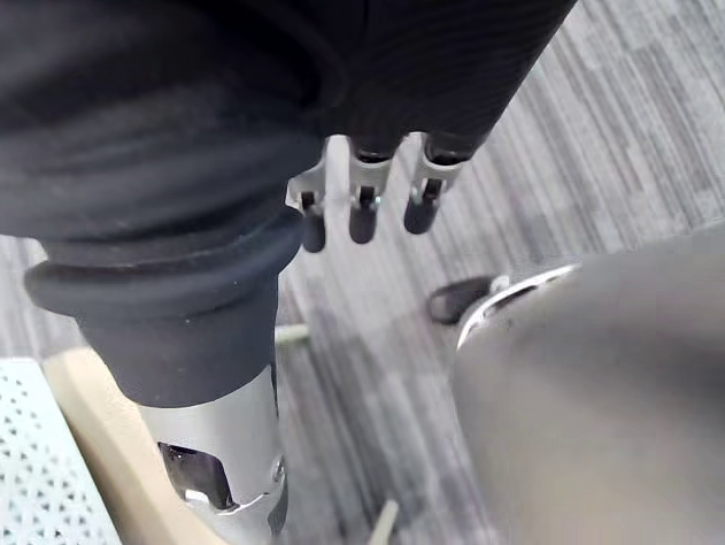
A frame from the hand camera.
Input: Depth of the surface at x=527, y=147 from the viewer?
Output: 582 mm
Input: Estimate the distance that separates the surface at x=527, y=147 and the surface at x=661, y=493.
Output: 574 mm
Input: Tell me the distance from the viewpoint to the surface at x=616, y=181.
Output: 551 mm
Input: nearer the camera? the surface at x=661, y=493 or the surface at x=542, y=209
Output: the surface at x=661, y=493
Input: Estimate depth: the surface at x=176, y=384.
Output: 68 mm
